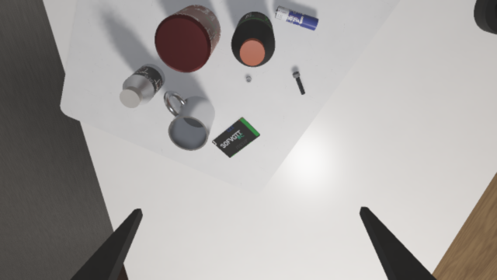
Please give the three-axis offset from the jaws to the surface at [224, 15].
3.9 centimetres left, 2.5 centimetres up and 39.3 centimetres forward from the fingertips.
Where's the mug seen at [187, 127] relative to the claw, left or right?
Going by the photo, left.
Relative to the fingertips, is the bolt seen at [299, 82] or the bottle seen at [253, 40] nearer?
closer: the bottle
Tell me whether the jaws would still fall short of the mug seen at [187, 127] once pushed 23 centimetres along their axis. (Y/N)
Y
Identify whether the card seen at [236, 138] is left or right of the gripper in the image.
The answer is left.
